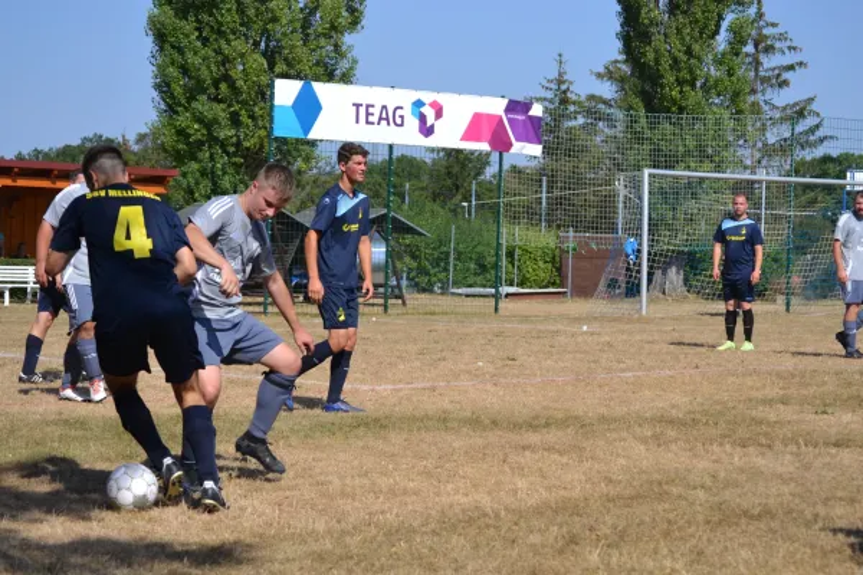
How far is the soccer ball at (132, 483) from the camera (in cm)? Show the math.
Endpoints: (106, 486), (159, 487)
Actual size ≈ 25.1 cm
Size in the image = √((159 - 106)² + (487 - 486)²) = 53 px
Focal length ≈ 1210 px
Distance from the camera = focal length · actual size / size in the image = 1210 · 25.1 / 53 = 573.0 cm
